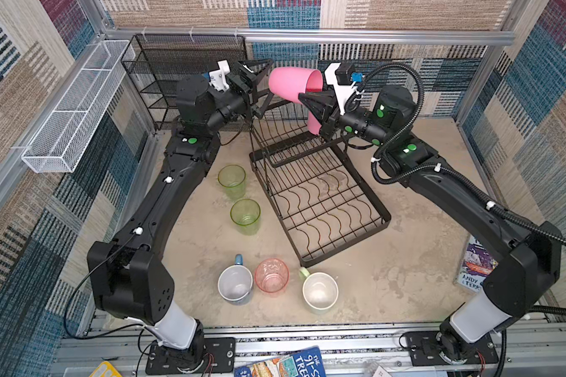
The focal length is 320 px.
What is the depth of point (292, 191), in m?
1.015
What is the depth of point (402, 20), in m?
0.970
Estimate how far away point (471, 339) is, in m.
0.622
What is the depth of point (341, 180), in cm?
105.8
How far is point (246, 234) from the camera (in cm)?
93.9
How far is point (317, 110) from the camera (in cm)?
67.0
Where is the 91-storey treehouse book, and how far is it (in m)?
(298, 373), 0.703 m
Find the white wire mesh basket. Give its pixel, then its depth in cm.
(67, 126), 75.1 cm
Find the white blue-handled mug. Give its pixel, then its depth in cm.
(235, 282), 82.9 cm
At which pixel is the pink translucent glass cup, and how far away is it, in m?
(271, 274), 0.862 m
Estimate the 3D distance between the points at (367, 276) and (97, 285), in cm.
64.7
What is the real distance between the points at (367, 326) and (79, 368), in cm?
68.5
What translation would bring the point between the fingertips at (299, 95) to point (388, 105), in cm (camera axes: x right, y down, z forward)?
14.5, 4.2, -13.7
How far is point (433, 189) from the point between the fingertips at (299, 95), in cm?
31.6
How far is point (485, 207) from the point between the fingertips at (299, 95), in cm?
39.1
